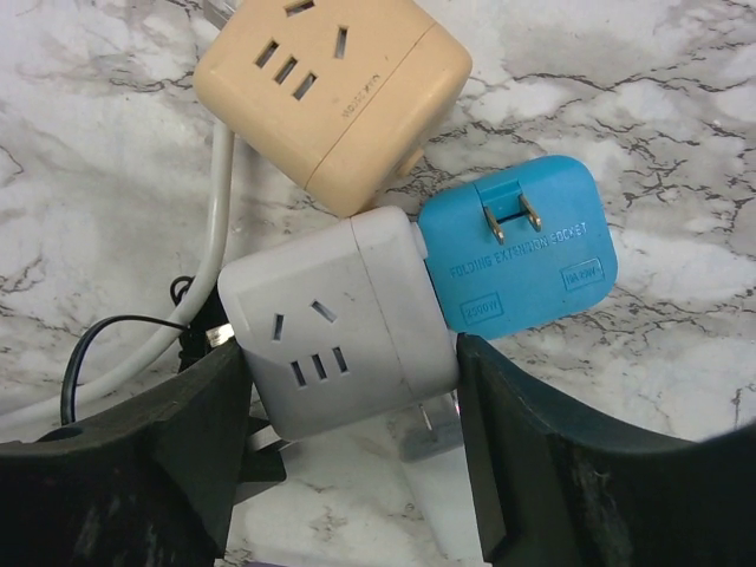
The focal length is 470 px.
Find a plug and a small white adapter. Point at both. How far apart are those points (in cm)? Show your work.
Plug: pixel (337, 88), depth ≈ 11.9 cm
Small white adapter: pixel (334, 312), depth ≈ 13.1 cm
Offset in the image plane ≈ 5.9 cm
Depth offset = 13.1 − 11.9 = 1.2 cm
Straight-line distance = √(offset in the image plane² + depth offset²) = √(5.9² + 1.2²) = 6.0 cm
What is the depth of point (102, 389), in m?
0.188
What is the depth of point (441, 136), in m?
0.175
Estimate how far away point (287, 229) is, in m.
0.182
